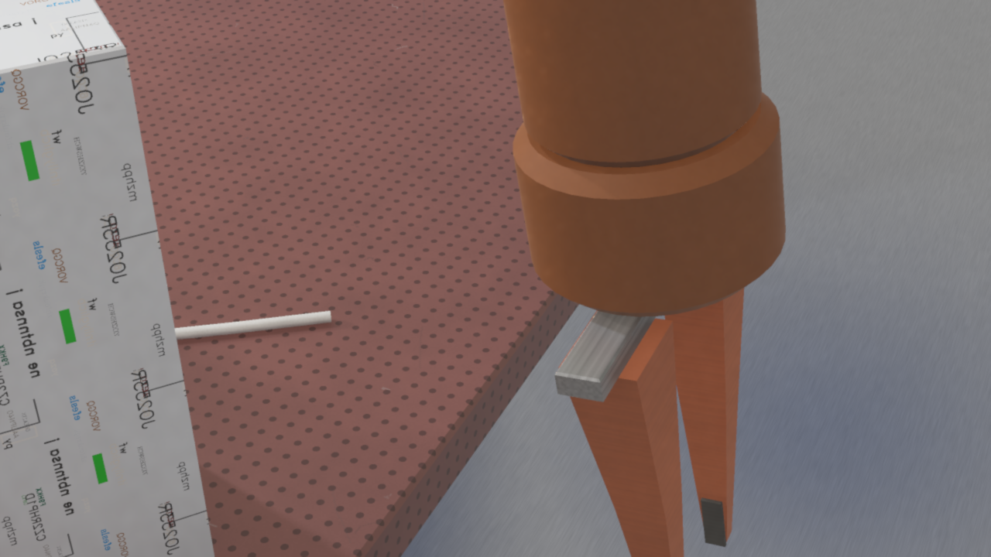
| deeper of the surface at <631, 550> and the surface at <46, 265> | The surface at <46, 265>. |
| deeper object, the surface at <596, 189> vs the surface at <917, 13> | The surface at <917, 13>. |
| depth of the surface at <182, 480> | 48.3 cm. |
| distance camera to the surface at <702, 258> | 29.0 cm. |
